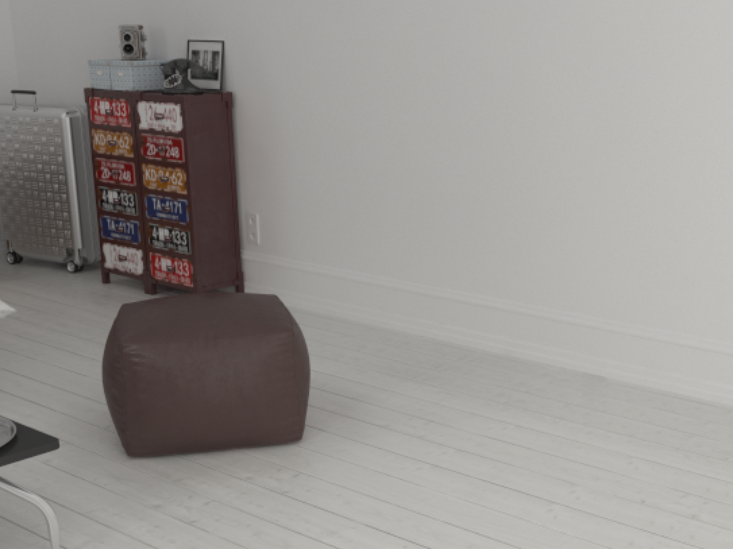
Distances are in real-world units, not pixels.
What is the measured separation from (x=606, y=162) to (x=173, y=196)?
2158 millimetres

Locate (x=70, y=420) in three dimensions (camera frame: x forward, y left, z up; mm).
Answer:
(4014, 964, -481)

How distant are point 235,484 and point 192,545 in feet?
1.30

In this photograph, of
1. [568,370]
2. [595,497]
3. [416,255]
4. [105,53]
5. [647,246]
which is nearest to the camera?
[595,497]

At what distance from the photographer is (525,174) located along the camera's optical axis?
14.5ft

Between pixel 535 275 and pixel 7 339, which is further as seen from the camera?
pixel 7 339

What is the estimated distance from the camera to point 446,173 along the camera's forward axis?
15.4 ft

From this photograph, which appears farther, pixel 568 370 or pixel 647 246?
pixel 568 370

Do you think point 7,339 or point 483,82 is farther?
point 7,339

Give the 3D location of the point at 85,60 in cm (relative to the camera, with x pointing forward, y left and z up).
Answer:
(630, 140, 107)

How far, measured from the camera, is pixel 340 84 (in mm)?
5037

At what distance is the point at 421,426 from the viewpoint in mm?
3836

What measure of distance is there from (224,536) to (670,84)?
2078 mm

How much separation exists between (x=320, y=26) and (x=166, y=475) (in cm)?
227

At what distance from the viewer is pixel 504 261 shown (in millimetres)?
4574

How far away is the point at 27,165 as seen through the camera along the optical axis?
6.30m

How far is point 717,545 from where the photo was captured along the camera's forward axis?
114 inches

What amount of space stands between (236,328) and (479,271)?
134 centimetres

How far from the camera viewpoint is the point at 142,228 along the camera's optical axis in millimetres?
5720

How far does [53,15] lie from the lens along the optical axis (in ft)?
21.1

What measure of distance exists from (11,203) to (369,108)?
7.78 feet

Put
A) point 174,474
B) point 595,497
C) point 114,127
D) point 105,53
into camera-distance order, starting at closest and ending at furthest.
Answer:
1. point 595,497
2. point 174,474
3. point 114,127
4. point 105,53

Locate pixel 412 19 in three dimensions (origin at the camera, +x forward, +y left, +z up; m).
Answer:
(4.70, -0.18, 0.98)
